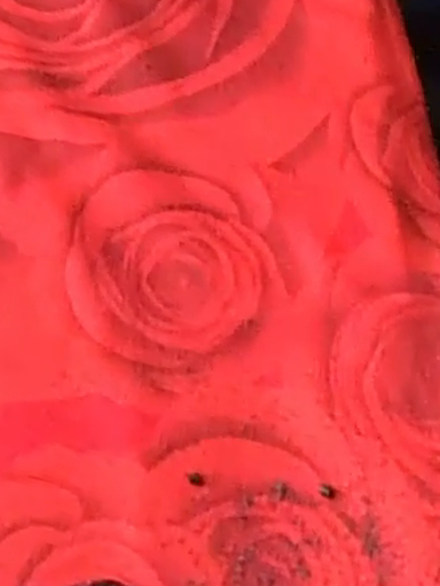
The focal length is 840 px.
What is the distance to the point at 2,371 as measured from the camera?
0.966 feet

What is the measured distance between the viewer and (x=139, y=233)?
0.301 meters

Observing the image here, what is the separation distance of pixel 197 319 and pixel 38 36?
5.55 inches

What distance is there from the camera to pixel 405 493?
0.859ft

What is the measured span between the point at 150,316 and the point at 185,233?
3.2 centimetres

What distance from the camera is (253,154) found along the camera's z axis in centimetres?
30.7

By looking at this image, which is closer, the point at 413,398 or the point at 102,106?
the point at 413,398

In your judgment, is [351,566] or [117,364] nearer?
[351,566]

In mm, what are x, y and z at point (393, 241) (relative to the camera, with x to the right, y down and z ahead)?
(60, -18, 289)

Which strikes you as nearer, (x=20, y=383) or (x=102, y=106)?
(x=20, y=383)

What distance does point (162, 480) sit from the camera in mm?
276

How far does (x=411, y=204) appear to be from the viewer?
0.972 feet

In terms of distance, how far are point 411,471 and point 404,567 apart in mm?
27

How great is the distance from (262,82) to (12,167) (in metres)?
0.100

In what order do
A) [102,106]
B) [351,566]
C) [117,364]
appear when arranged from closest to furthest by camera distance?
[351,566], [117,364], [102,106]

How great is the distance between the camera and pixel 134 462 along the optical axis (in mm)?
279

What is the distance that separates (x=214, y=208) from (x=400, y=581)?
134 millimetres

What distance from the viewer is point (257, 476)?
273 millimetres

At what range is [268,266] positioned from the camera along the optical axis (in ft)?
0.961

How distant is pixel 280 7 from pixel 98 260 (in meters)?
0.128

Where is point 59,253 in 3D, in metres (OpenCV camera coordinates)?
(-0.057, -0.014, 0.303)

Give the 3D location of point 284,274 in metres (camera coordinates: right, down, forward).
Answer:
(0.022, -0.006, 0.291)

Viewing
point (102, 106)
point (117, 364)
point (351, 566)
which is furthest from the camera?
point (102, 106)
